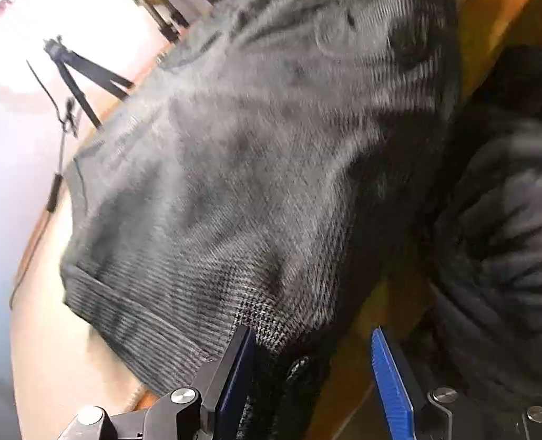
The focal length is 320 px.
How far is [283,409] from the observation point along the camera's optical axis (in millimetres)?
102

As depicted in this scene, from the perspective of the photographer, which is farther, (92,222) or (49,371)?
(49,371)

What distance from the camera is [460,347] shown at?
15.9cm

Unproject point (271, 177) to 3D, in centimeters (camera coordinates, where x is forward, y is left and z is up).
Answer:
(15.9, 0.0, 2.1)

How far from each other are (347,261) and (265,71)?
151mm

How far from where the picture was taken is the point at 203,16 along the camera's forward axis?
41.1 cm

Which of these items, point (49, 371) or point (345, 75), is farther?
point (49, 371)

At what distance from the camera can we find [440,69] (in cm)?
13.7

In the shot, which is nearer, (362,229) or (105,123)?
(362,229)

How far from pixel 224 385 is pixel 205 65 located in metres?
0.29

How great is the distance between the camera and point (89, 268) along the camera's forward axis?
200mm

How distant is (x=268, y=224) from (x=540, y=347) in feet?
0.49

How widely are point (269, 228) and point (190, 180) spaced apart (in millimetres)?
65

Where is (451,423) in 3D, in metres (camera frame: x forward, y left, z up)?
(0.053, -0.039, -0.045)

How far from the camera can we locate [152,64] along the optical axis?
1.788ft

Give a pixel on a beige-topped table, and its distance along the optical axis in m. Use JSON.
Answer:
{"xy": [57, 354], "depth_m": 0.261}

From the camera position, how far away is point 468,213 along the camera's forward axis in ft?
0.48

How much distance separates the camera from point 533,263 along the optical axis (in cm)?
11.2

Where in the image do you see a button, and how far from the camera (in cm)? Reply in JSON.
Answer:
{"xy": [296, 369], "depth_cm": 10.6}
